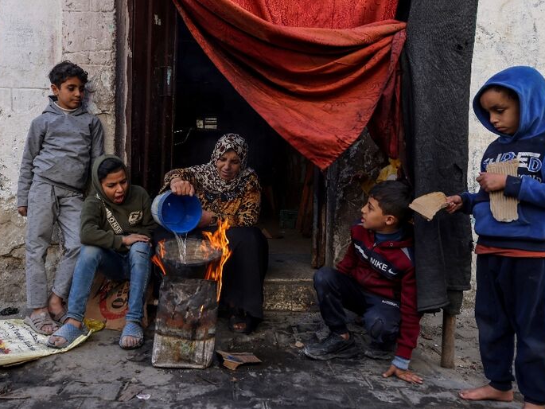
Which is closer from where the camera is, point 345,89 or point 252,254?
point 345,89

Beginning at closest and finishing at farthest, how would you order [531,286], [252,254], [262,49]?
[531,286] → [262,49] → [252,254]

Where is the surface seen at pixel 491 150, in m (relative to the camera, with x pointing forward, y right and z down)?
(2.92, 1.17, -0.29)

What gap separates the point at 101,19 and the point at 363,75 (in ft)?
6.95

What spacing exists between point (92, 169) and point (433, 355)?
2.68 metres

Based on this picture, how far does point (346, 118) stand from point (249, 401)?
1682mm

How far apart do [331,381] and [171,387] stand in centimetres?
92

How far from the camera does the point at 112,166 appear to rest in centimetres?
374

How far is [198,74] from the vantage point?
8.85 metres

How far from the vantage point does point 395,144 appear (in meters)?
3.38

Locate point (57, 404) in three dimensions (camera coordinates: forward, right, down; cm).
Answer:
(272, -109, 102)

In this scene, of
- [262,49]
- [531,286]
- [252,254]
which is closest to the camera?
[531,286]

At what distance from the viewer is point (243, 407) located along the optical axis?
278 centimetres

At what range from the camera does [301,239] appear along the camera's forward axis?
632 centimetres

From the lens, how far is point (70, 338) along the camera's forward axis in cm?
351

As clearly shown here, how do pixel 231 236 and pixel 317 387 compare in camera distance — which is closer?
pixel 317 387

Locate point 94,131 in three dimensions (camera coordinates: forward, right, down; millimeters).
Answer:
(4093, -1359, -555)

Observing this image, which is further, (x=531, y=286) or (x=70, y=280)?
(x=70, y=280)

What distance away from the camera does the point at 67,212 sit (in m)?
4.00

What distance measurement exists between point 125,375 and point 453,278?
6.67 feet

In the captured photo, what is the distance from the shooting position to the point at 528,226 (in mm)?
2709

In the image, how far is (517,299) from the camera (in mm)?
2766

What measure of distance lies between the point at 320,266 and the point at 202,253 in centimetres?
143
